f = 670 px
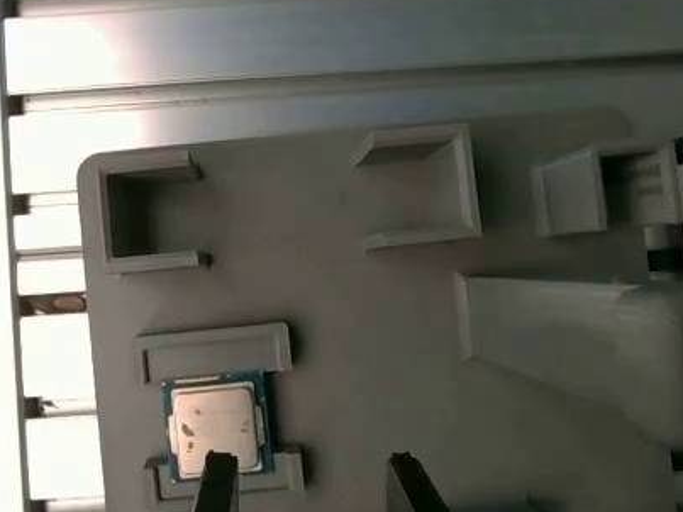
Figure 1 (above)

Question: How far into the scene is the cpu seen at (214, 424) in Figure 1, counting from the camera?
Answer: 24.1 centimetres

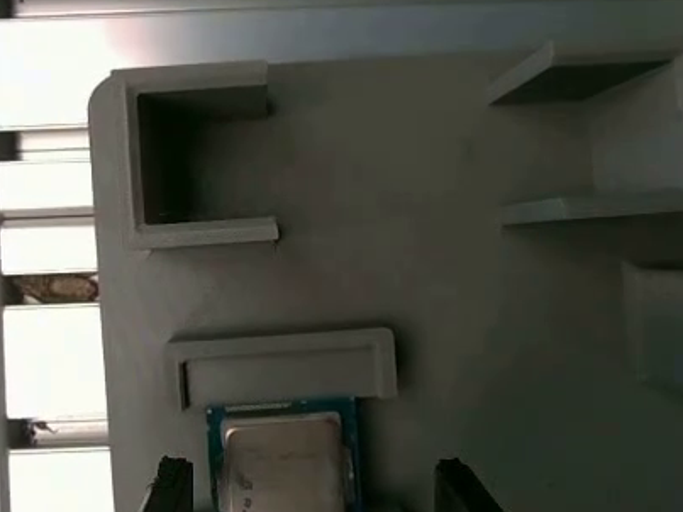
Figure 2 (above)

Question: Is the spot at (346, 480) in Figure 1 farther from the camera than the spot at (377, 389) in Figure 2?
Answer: yes

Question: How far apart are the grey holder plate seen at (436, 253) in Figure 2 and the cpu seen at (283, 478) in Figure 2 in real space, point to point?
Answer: 7.1 centimetres

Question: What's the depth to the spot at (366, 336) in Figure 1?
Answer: 26.2 centimetres

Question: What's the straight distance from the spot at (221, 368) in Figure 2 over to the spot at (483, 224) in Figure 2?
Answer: 8.0 centimetres

